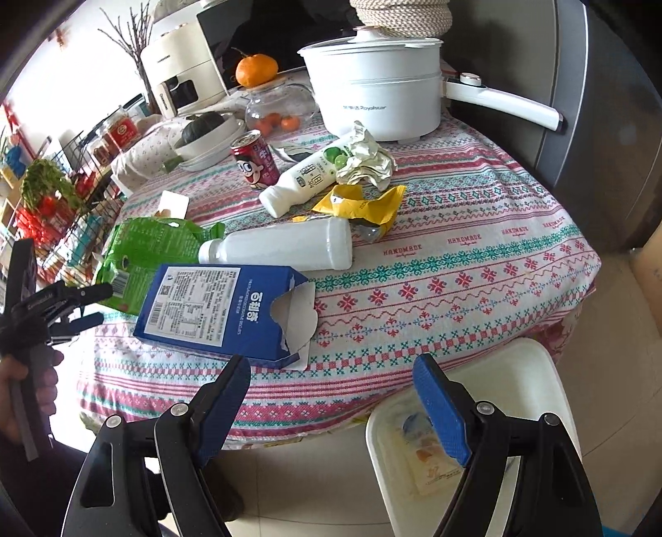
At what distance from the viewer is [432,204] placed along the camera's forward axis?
0.904 ft

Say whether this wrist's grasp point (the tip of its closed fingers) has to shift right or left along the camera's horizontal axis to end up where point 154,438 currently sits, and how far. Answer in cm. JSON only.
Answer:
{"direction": "left", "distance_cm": 5.5}

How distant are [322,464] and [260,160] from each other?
0.54 metres

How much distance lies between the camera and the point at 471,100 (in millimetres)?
271

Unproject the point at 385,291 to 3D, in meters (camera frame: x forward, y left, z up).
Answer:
(0.232, -0.049, -0.001)

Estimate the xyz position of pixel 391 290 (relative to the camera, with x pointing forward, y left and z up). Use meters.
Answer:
(0.232, -0.054, 0.000)

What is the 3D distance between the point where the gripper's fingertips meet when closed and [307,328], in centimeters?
10.2

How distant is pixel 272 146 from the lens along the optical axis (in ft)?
1.02

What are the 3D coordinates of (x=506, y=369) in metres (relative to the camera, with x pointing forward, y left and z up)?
(0.237, -0.202, -0.092)

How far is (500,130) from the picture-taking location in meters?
0.41

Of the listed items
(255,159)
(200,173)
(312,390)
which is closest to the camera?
(312,390)

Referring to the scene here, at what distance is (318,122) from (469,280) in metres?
0.45

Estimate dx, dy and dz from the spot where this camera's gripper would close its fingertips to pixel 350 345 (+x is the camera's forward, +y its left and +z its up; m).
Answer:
(0.084, -0.014, -0.010)

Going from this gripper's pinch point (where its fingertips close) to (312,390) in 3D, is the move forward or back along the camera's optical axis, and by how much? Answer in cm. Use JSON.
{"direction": "forward", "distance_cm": 7.0}

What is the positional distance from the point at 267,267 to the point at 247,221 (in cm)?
13.0

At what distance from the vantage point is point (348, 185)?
275 mm

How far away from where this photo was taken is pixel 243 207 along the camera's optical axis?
34.4 centimetres

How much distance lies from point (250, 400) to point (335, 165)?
11.16 inches

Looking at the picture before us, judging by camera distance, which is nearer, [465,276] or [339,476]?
[465,276]

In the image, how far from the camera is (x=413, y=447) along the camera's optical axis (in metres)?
0.23

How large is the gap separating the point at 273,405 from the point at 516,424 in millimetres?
188

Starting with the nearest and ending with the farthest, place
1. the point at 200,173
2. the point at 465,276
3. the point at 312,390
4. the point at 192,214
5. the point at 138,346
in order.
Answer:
the point at 312,390 → the point at 465,276 → the point at 138,346 → the point at 192,214 → the point at 200,173

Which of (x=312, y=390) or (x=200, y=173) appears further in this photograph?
(x=200, y=173)

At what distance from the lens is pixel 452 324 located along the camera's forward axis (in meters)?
0.20

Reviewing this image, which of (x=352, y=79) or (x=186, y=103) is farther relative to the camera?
(x=186, y=103)

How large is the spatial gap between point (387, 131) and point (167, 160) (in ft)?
1.40

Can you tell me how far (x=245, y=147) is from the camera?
0.29m
